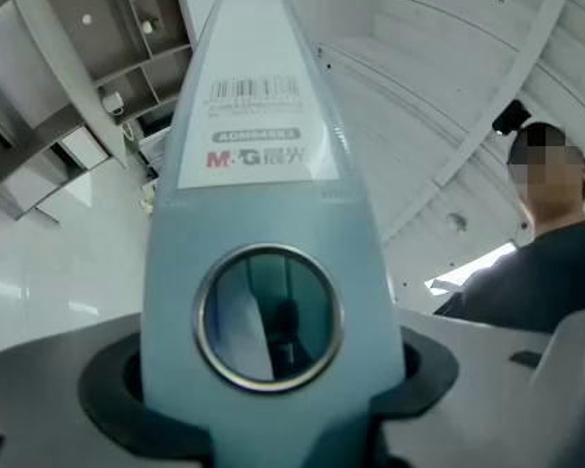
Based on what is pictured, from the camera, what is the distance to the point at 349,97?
7.440 ft

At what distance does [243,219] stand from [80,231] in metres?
1.627

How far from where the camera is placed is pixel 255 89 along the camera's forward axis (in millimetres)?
96

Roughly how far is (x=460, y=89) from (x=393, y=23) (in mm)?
838

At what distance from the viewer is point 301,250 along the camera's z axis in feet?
0.257

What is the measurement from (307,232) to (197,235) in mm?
42

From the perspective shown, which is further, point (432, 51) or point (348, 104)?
point (348, 104)

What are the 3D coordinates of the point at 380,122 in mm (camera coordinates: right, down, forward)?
(1038, -1250, 2148)

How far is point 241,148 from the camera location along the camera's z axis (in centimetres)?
8.9

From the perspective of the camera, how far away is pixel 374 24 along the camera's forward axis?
4.452 feet

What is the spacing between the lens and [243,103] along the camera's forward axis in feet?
0.309

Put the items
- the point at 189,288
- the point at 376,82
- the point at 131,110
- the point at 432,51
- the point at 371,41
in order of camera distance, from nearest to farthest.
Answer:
the point at 189,288, the point at 131,110, the point at 432,51, the point at 371,41, the point at 376,82

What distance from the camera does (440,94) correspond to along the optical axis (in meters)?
1.384

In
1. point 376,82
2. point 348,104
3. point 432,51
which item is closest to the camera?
point 432,51

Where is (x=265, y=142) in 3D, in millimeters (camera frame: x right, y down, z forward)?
(-12, -42, 91)

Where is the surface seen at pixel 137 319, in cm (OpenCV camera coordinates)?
(-7.1, 4.3, 8.4)

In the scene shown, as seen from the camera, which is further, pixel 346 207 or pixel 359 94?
pixel 359 94

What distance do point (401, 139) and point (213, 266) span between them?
254.6 centimetres

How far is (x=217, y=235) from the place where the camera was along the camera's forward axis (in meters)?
0.078

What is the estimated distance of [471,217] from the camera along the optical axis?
1785mm

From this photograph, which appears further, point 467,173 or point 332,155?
point 467,173

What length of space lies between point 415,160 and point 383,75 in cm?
97.4

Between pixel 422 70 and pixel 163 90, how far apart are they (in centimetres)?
207.4
